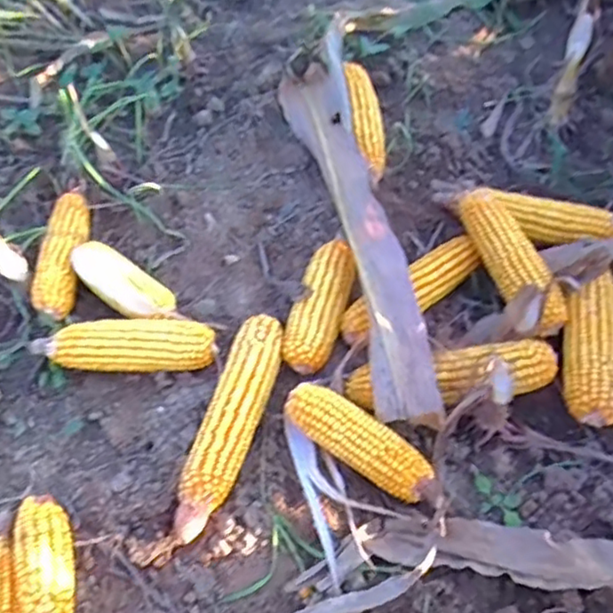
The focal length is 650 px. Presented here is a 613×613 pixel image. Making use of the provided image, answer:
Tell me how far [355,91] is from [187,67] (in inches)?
12.70

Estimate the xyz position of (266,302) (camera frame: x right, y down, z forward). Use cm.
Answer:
(-4.6, -0.5, 73.3)

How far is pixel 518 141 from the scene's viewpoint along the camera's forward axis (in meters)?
0.85

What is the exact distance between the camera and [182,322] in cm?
67.0

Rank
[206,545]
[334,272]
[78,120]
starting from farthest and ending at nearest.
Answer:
[78,120] → [334,272] → [206,545]

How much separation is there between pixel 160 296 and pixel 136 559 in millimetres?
273

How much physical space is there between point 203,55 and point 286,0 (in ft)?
0.59

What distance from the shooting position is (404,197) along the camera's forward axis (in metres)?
0.81

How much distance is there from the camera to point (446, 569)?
55.2 cm

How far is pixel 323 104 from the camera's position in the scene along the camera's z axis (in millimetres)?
874

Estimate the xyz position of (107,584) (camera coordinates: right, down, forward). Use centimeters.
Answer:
(-17.2, 24.1, 56.2)

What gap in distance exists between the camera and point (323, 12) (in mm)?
1015

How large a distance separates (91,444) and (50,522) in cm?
9.7

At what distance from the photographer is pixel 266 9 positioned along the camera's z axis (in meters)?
1.09

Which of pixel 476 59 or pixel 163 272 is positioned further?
pixel 476 59

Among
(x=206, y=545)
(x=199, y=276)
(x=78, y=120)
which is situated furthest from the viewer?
(x=78, y=120)

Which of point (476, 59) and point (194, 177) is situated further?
point (476, 59)

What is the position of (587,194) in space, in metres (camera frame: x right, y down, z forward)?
(0.343, -0.137, 0.790)

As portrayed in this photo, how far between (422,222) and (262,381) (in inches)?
11.38

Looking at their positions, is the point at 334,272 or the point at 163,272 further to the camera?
the point at 163,272

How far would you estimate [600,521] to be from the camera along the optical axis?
567mm

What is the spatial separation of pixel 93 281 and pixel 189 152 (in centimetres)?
26.6

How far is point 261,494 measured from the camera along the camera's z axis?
1.942 ft
